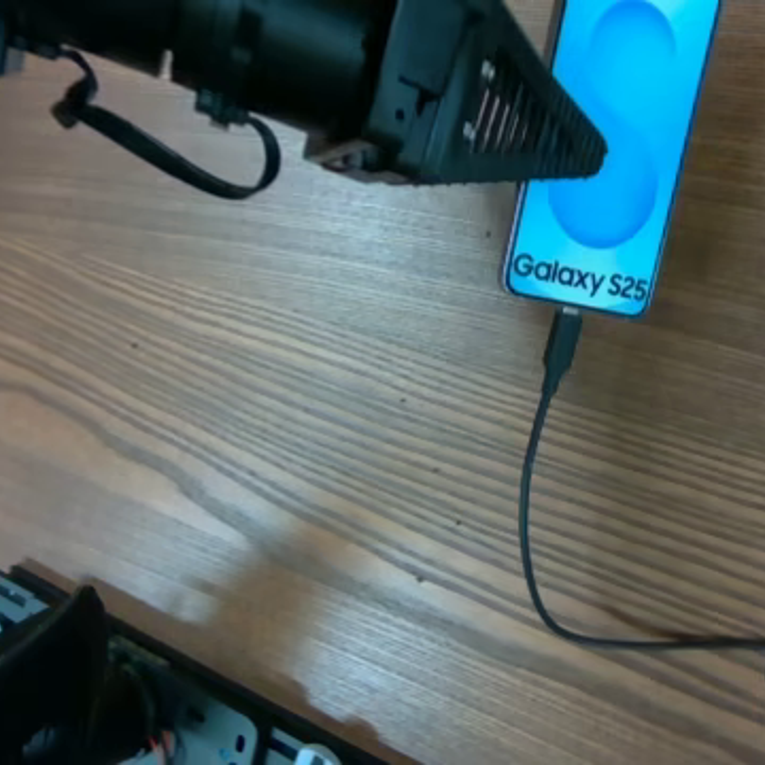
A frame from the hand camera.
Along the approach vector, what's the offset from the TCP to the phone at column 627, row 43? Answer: 9.3 inches.
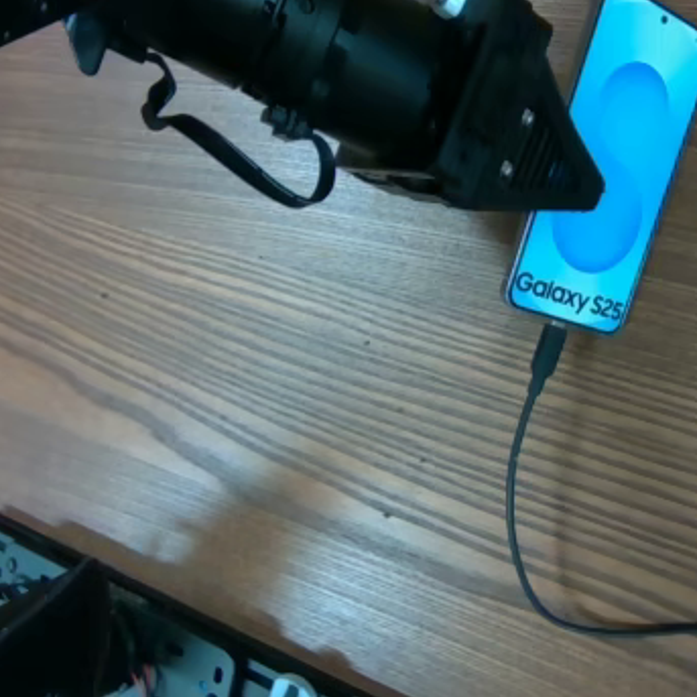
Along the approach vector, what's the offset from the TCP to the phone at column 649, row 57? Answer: 10.2 inches.
